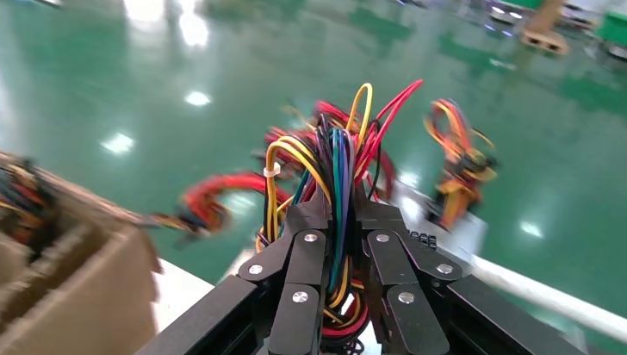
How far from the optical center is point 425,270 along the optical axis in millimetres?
100

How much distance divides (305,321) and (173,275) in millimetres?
569

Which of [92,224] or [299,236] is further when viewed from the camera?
[92,224]

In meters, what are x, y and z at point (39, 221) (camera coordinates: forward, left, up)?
(0.403, 0.296, -0.048)

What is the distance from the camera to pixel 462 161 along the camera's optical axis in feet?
1.307

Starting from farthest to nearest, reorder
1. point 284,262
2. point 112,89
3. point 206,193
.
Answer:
point 112,89, point 206,193, point 284,262

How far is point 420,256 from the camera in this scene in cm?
10.6

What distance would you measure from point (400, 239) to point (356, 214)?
0.067ft

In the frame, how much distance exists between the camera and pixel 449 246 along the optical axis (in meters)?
0.397

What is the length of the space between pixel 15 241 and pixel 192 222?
0.685ft

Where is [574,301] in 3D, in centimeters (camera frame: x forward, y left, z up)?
(48.6, -34.3, -16.3)

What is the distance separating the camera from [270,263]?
104mm

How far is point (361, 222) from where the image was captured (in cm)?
12.7

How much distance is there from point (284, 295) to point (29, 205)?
0.416 metres

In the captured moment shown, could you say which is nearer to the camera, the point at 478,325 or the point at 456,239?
the point at 478,325

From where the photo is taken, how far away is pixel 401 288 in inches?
3.55

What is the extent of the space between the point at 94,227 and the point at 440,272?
16.45 inches

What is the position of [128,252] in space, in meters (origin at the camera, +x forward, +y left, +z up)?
(0.381, 0.188, -0.077)

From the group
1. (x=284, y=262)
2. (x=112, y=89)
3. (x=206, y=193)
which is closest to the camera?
(x=284, y=262)

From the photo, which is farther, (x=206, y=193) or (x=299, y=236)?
(x=206, y=193)

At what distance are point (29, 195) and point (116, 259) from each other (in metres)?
0.119

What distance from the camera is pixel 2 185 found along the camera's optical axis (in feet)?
1.207

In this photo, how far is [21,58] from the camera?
7.006 ft
